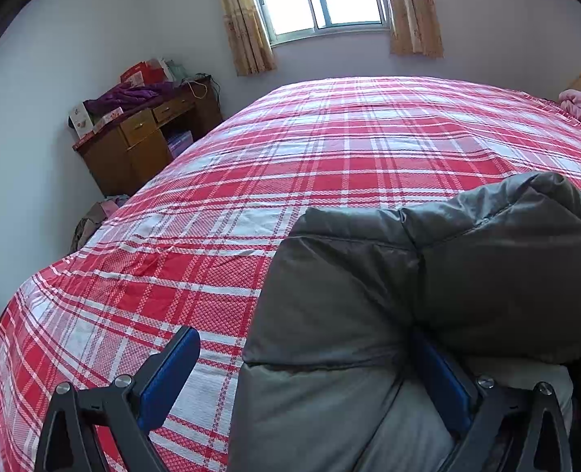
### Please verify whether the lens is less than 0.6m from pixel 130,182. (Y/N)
N

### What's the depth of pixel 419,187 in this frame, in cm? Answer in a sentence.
Seen from the camera, pixel 419,187 lies at a depth of 22.7cm.

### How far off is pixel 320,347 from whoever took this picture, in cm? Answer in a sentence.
Pixel 320,347 lies at roughly 8.9cm from the camera.

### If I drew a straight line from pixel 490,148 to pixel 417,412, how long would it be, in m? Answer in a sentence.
Pixel 490,148 and pixel 417,412 sit about 0.371m from each other.

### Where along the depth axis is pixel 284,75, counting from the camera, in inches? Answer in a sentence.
The estimated depth of pixel 284,75 from the camera is 68.3in.

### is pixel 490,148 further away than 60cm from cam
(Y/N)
N

